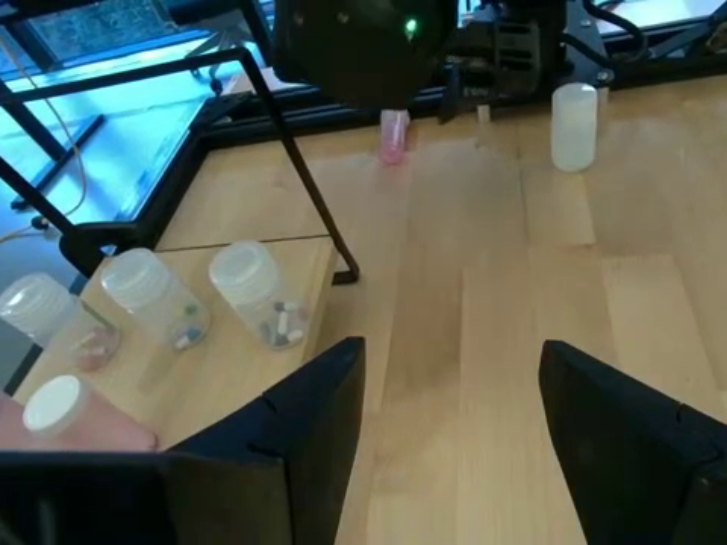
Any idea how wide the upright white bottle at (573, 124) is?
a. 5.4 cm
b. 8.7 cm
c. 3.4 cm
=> c
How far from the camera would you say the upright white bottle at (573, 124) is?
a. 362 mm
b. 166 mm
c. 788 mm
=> a
